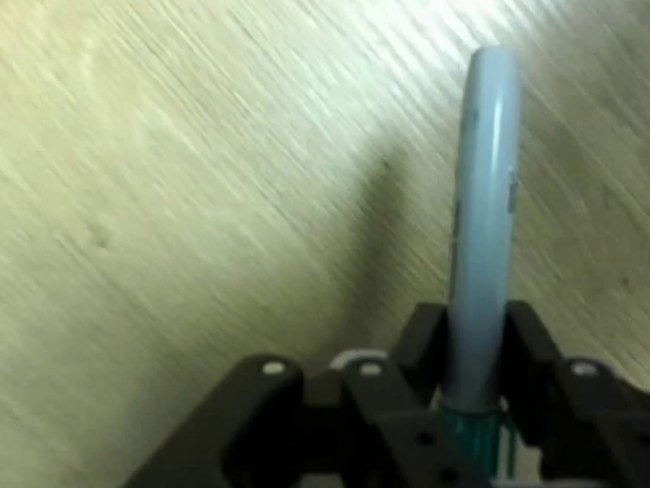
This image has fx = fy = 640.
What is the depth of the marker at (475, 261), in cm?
14.9
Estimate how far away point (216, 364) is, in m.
0.260
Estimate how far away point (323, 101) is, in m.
0.240
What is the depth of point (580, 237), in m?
0.252
